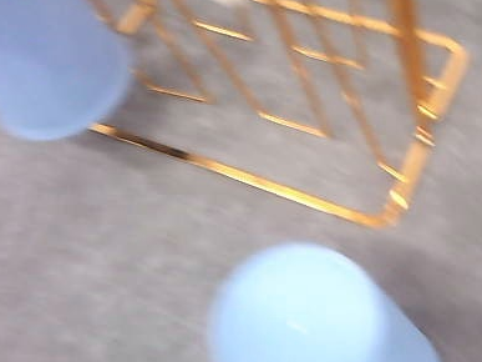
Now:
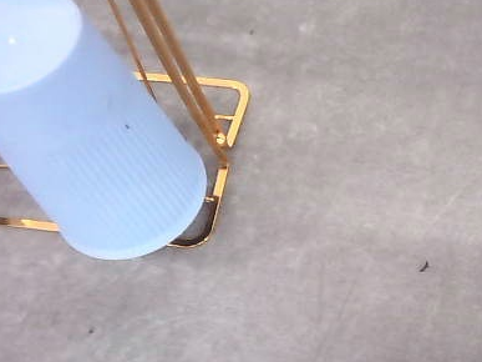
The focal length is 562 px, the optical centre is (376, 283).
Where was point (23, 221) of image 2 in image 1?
[212, 163]
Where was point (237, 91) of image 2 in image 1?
[450, 52]
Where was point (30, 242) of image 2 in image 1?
[214, 187]
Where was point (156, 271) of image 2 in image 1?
[332, 245]
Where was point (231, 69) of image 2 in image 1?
[448, 24]
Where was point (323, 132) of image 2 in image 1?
out of view
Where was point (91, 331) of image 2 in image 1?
hidden
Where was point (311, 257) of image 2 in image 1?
out of view
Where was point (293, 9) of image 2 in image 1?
out of view
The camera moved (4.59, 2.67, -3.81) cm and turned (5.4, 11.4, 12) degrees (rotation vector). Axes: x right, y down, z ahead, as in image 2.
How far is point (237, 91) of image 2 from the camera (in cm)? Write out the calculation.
In image 1: (450, 52)
Lens distortion: small
With the camera's turn undone = (450, 52) rotated by (-5.4, -11.4, -12) degrees = (295, 113)
Disparity in x = 295 - 237 = 58 px
Pixels from centre = 295 - 376 = -81 px
Depth = (focal length * move right - pixels from centre * move ahead) / disparity = (562 * 4.59 - (-81) * (-3.81)) / 58 = (2579.58 - 308.61) / 58 = 2270.97 / 58 = 39.2 cm
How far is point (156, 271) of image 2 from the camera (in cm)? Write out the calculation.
In image 1: (332, 245)
Lens distortion: small
With the camera's turn undone = (332, 245) rotated by (-5.4, -11.4, -12) degrees = (215, 320)
Disparity in x = 215 - 156 = 59 px
Pixels from centre = 215 - 376 = -161 px
Depth = (focal length * move right - pixels from centre * move ahead) / disparity = (562 * 4.59 - (-161) * (-3.81)) / 59 = (2579.58 - 613.41) / 59 = 1966.17 / 59 = 33.3 cm
